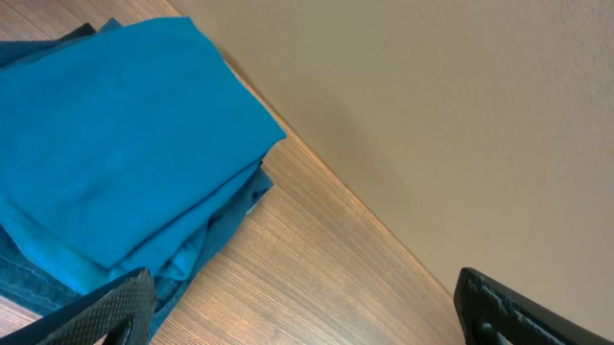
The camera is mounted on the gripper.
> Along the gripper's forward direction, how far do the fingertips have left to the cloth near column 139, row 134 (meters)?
0.171
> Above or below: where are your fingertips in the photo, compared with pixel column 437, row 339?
above
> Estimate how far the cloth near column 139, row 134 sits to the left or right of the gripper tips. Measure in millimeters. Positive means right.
-138
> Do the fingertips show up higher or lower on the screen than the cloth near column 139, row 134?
lower
